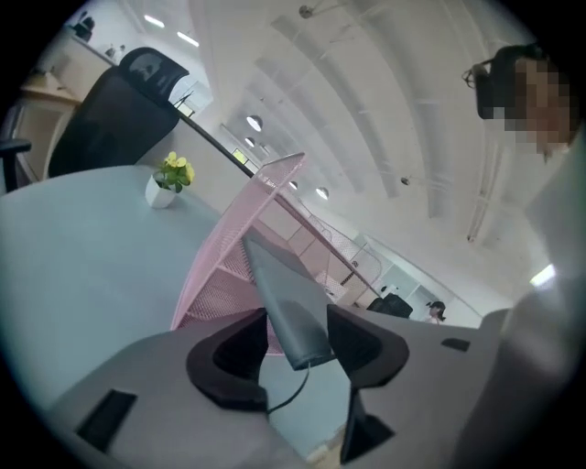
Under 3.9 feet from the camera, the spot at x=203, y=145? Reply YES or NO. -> YES
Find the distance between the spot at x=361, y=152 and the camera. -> Approximately 9.8 feet
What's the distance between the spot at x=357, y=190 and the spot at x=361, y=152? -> Approximately 4.8 feet
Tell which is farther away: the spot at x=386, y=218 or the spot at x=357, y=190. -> The spot at x=357, y=190
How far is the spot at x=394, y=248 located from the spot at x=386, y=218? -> Approximately 3.0 feet
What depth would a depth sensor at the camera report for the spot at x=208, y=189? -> Approximately 1.9 feet
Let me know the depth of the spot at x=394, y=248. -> Approximately 10.2 feet
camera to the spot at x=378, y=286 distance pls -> Approximately 13.8 feet
